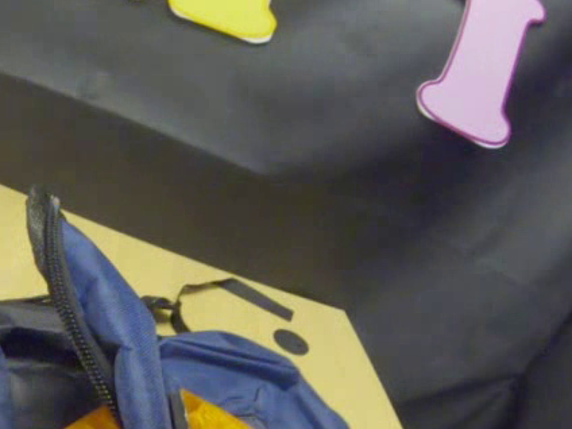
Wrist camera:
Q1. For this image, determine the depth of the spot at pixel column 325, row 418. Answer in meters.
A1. Around 0.368 meters.

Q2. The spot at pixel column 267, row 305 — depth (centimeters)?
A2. 64.1 centimeters from the camera.

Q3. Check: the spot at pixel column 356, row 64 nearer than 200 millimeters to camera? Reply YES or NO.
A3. NO

